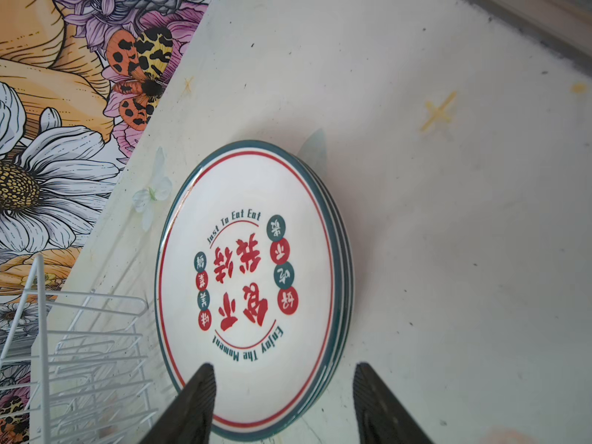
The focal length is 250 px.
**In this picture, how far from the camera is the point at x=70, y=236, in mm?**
508

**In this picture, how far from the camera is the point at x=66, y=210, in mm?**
460

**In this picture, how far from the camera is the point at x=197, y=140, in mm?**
299

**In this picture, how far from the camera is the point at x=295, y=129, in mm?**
212

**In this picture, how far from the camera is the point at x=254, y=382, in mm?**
170

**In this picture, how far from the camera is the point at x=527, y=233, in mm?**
121

